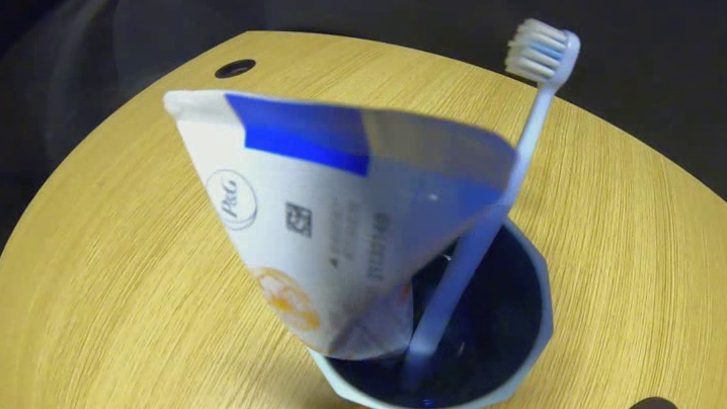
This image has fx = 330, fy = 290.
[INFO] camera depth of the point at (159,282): 20.5cm
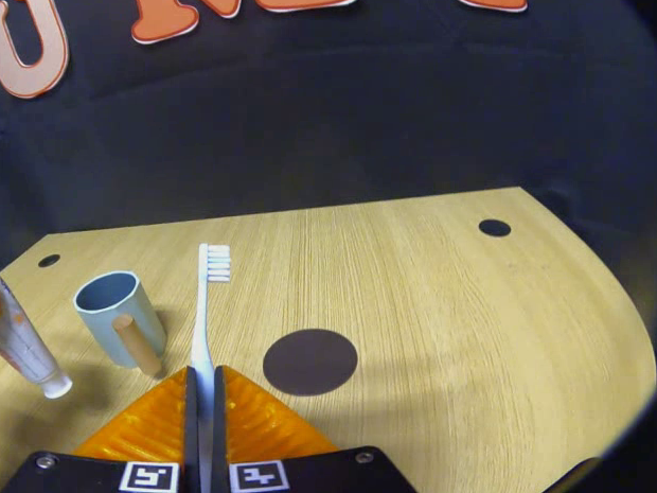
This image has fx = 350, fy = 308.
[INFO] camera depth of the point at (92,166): 55.8cm
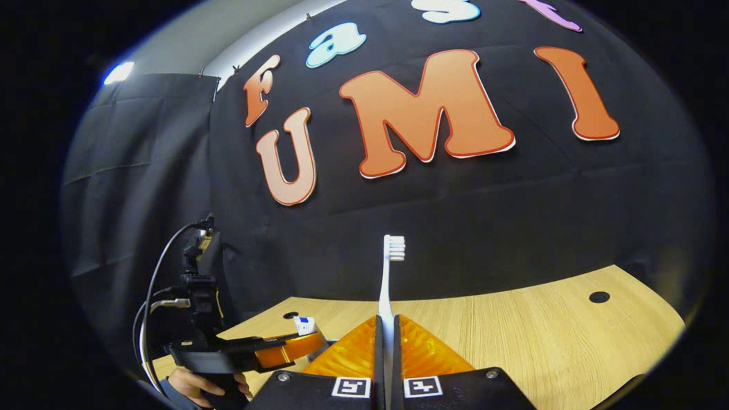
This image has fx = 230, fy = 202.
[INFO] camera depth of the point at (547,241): 36.9cm
